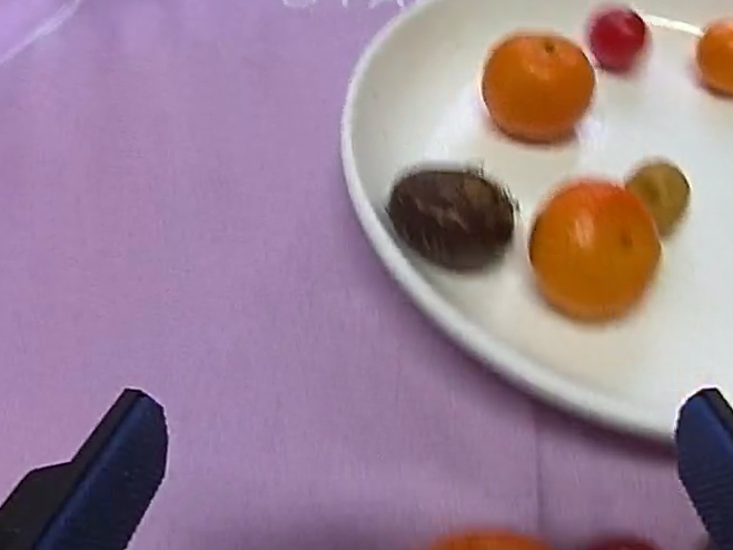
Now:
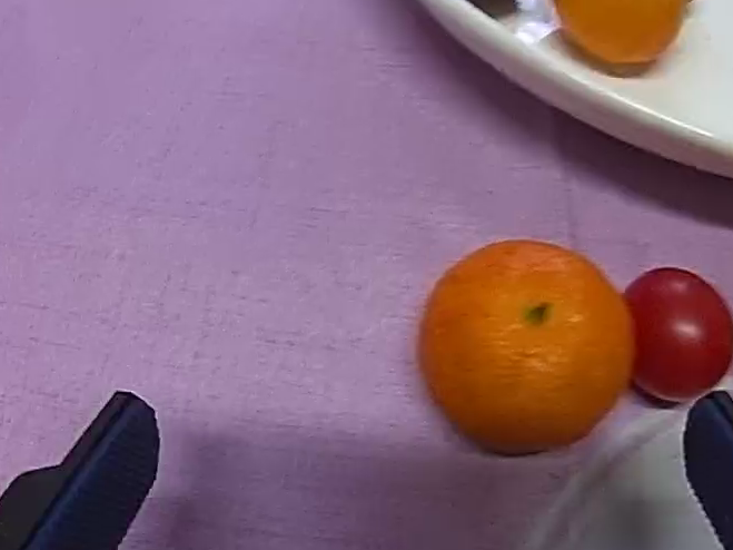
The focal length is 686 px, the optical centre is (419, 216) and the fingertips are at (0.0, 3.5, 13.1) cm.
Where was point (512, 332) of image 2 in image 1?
out of view
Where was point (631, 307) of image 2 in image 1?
out of view
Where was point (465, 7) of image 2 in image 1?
[440, 296]
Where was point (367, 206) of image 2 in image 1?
[361, 476]
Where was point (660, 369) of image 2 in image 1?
out of view
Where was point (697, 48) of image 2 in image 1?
[678, 276]
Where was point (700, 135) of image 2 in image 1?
[649, 426]
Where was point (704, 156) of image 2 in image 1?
[664, 439]
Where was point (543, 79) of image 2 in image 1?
[508, 375]
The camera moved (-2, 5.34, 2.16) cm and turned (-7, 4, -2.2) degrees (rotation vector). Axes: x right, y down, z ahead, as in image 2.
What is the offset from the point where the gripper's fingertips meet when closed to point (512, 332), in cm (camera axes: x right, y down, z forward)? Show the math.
Match in image 1: out of view, so can't triangulate
Estimated depth ≈ 12.4 cm
Right of the camera = (x - centre x) × depth / focal length = (512 - 419) × 12.4 / 686 = 1.7 cm
Down from the camera = (y - centre y) × depth / focal length = (332 - 216) × 12.4 / 686 = 2.1 cm
Offset = (right, down, depth) - fingertips = (1.7, 2.1, 12.4) - (0.0, 3.5, 13.1) = (1.7, -1.4, -0.7) cm
Between the fingers? maybe
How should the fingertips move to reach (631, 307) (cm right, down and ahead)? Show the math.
Match in image 1: out of view, so can't triangulate
Estimated depth ≈ 14.5 cm
Right of the camera ≈ 4.7 cm
Down from the camera ≈ 2.0 cm
Offset = (right, down, depth) - fingertips = (4.7, 2.0, 14.5) - (0.0, 3.5, 13.1) = (4.7, -1.5, 1.4) cm
Between the fingers? no
